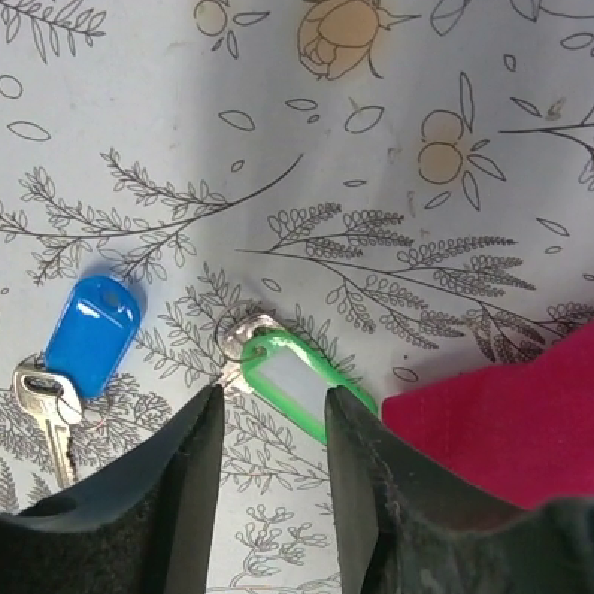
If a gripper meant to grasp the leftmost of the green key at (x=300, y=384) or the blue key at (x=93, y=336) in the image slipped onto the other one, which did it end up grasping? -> the green key
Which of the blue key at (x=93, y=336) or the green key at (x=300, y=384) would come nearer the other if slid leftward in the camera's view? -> the green key
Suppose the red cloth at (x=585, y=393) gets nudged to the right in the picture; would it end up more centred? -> no
